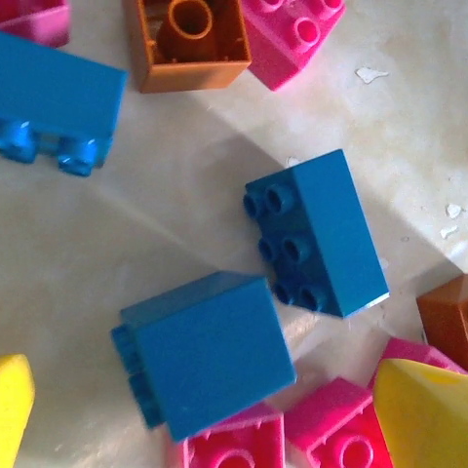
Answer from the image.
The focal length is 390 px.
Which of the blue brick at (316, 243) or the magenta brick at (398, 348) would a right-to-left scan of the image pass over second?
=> the blue brick
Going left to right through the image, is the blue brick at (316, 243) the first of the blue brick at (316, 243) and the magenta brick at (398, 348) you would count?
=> yes
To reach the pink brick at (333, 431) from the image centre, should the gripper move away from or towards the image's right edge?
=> towards
